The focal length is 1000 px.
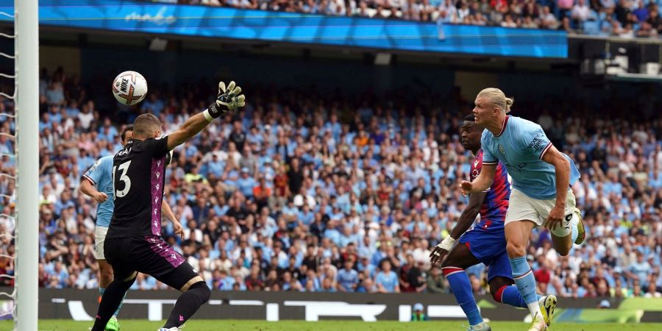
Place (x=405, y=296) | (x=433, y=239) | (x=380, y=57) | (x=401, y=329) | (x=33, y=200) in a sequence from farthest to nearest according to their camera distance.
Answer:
(x=380, y=57), (x=433, y=239), (x=405, y=296), (x=401, y=329), (x=33, y=200)

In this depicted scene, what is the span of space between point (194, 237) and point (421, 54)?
8866mm

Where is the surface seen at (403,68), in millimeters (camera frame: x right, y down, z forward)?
(2064, -2755, 28594)

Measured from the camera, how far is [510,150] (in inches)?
375

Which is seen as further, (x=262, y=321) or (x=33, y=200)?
(x=262, y=321)

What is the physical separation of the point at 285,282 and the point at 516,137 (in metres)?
10.7

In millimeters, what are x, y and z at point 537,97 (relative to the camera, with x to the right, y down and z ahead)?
(6150, -2028, 29922)

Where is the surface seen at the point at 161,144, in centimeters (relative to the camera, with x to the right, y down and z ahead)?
(-146, -18, 862)

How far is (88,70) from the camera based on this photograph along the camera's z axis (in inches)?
974

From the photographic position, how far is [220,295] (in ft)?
56.9

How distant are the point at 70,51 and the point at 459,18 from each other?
9.83 m

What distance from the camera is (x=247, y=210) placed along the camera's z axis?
21.2 meters

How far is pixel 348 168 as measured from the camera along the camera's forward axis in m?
23.6

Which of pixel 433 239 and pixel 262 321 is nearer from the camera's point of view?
pixel 262 321

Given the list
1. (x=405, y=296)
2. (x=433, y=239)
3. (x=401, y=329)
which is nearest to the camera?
(x=401, y=329)

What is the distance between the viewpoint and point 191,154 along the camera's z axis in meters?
22.0

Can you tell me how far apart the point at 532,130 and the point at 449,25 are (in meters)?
16.4

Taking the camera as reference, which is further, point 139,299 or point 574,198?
point 139,299

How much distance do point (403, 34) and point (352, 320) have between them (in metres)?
9.61

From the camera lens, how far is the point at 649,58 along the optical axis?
27.0 meters

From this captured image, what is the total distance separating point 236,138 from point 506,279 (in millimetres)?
13086

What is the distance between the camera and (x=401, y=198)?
23359mm

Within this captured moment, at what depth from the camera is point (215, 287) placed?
1891cm
